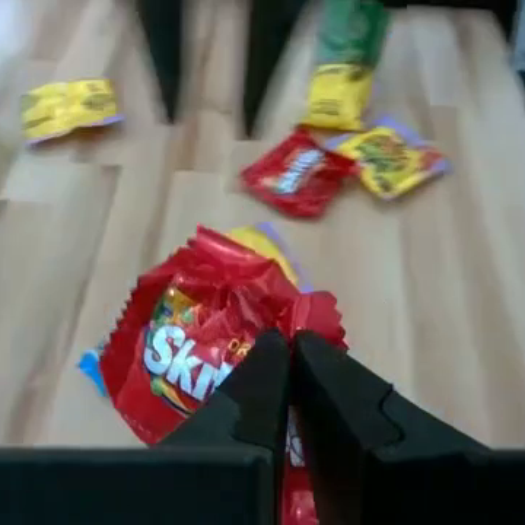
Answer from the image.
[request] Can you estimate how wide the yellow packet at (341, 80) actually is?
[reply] 0.05 m
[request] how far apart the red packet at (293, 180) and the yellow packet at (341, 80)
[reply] 0.12 m
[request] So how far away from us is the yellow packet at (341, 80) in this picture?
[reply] 0.42 m
